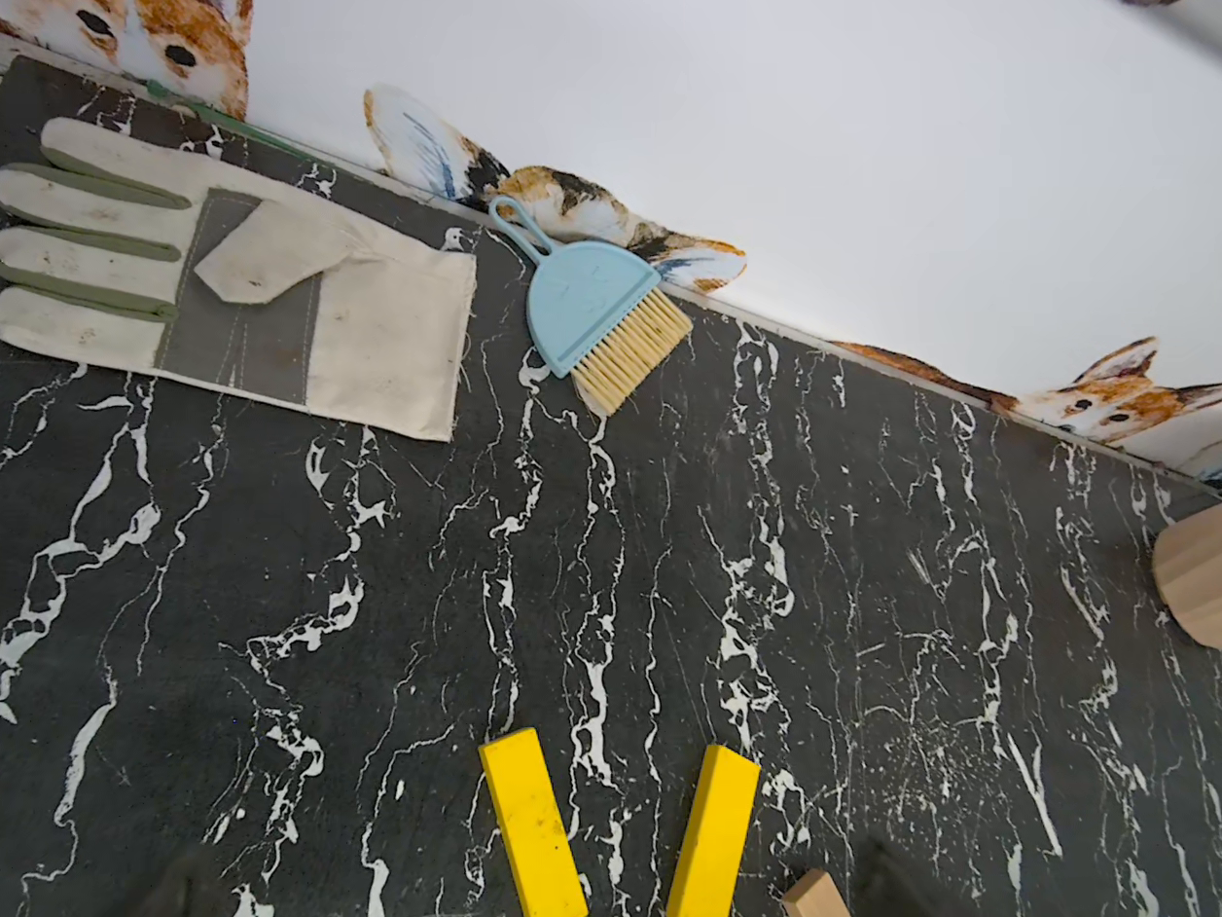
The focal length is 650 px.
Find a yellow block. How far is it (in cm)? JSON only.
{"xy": [512, 758], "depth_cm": 33.8}
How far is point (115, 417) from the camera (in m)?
0.336
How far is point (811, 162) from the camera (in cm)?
42.3
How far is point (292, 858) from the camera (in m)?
0.305
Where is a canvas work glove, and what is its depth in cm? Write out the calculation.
Pixel: (187, 272)
Opposite edges: (205, 386), (253, 173)
Apparent span = √((253 − 205)² + (386 − 173)²) = 218 px
Real span ≈ 13.1 cm
Depth = focal length × real span / apparent span = 650 × 13.1 / 218 = 39.1 cm
